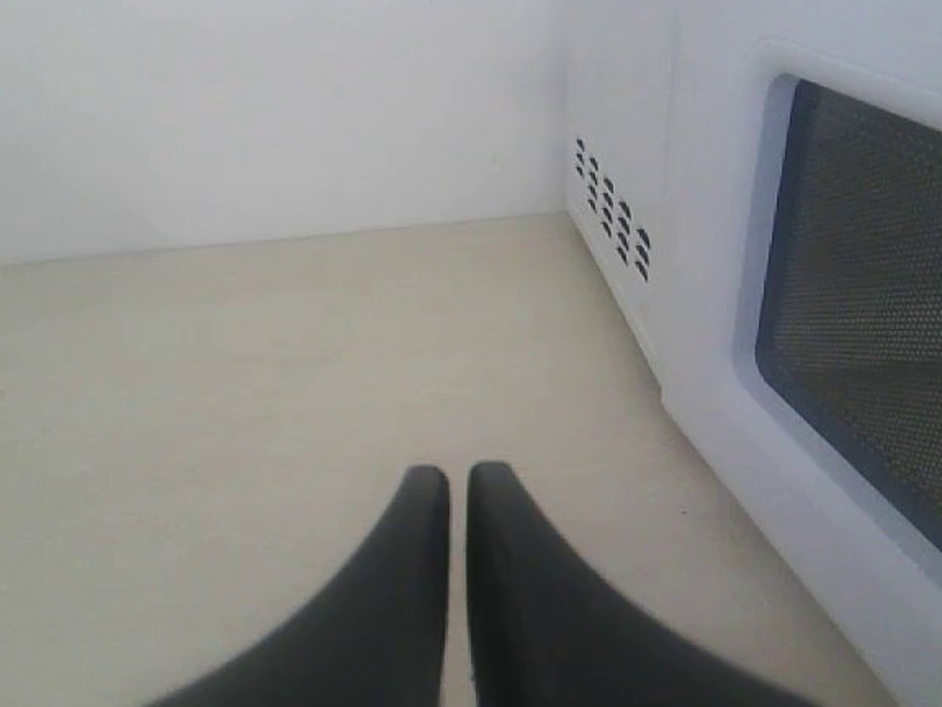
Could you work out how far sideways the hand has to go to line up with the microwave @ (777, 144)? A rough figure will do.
right 117mm

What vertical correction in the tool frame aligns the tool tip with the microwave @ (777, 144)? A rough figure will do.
up 33mm

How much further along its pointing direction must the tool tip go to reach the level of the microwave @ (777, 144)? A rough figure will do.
about 208mm

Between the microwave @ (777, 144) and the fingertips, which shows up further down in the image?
the fingertips

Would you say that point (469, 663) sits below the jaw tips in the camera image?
yes

